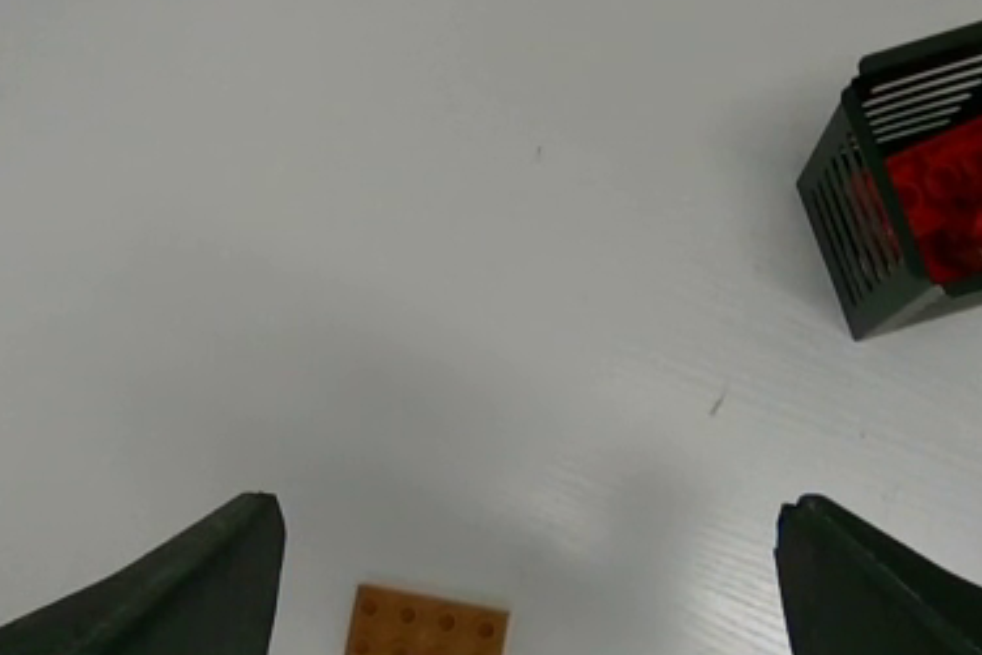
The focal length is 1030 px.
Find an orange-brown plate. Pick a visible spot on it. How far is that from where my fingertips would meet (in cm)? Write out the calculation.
Where the fingertips would meet: pixel (527, 517), depth ≈ 14.9 cm
Orange-brown plate: pixel (424, 632), depth ≈ 42.1 cm
Forward = object depth − fingertip depth = 42.1 − 14.9 = 27.2 cm
Right of the fingertips ≈ -4.7 cm
Down from the fingertips ≈ 8.7 cm
Distance = √(forward² + right² + down²) = √(27.2² + (-4.7)² + 8.7²) = 28.9 cm
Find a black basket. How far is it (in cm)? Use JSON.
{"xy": [972, 170], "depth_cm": 38.5}
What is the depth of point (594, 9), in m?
0.462
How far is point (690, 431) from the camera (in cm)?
43.0
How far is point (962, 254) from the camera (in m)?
0.368
